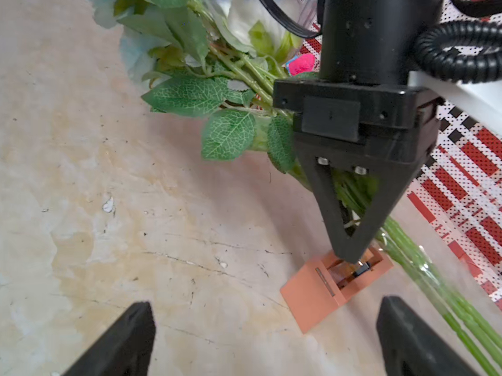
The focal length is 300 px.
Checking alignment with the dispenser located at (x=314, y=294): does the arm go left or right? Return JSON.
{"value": "right"}
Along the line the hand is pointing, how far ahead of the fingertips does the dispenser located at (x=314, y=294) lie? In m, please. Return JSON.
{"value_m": 0.132}
